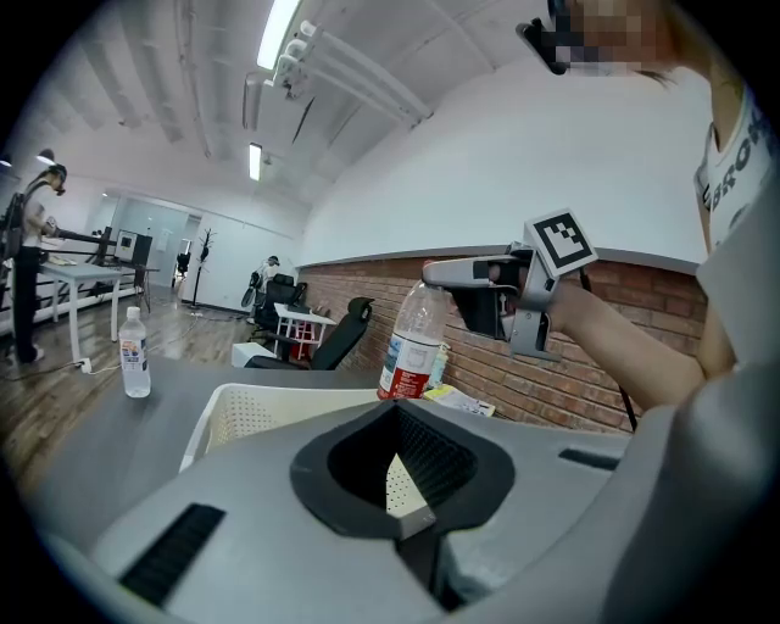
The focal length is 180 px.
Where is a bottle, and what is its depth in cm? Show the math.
Pixel: (418, 332)
Endpoints: (392, 336), (437, 352)
Size in the image = sqrt((437 - 392)**2 + (352 - 336)**2) = 48 px
True size ~ 5.8 cm
Depth = focal length * true size / size in the image = 180 * 5.8 / 48 = 21.8 cm
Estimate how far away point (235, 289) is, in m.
3.531
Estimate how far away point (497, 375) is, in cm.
70.2
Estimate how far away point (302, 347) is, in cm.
247.9
